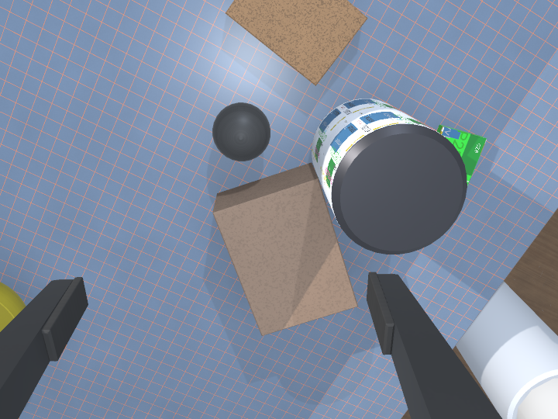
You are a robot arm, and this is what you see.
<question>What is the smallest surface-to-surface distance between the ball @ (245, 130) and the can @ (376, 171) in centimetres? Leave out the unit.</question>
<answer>3.2</answer>
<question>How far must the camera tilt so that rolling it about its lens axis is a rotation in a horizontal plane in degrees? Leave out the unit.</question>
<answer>20</answer>
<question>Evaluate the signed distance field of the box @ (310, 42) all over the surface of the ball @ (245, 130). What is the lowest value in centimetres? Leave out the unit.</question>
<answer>3.5</answer>
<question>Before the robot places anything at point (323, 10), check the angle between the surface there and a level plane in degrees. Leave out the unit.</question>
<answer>0</answer>
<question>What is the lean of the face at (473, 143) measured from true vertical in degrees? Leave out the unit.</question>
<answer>90</answer>
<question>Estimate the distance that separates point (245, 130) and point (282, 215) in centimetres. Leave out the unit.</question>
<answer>6.2</answer>
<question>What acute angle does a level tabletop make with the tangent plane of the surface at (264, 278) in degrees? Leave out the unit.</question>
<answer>0</answer>
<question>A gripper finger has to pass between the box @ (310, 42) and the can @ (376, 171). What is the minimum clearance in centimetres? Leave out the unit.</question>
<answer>2.2</answer>
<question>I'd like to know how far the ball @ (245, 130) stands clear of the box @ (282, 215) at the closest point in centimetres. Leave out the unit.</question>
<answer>2.1</answer>
